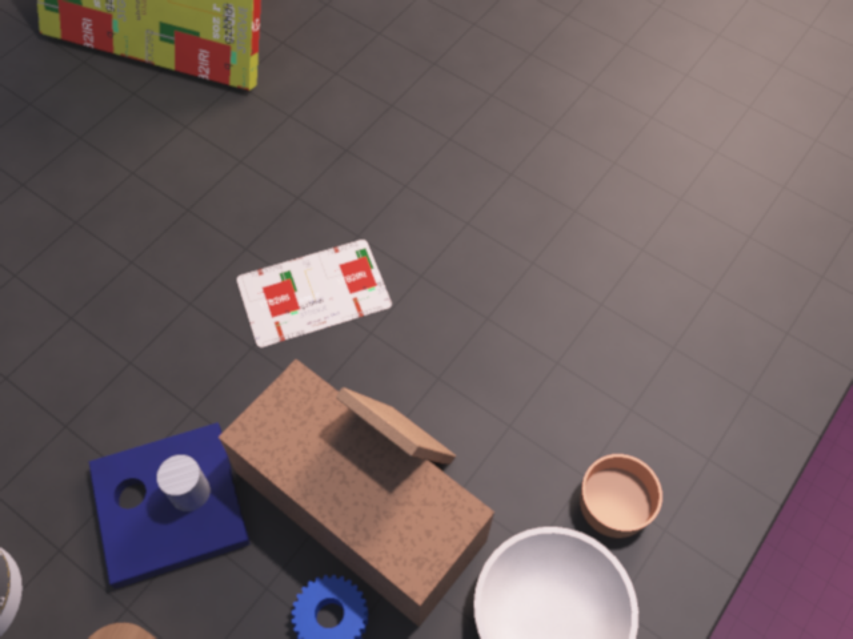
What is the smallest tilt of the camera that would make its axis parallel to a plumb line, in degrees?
29°
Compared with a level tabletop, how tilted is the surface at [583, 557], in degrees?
50°
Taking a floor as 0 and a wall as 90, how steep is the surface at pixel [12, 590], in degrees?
90°
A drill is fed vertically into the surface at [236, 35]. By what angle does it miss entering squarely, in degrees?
63°
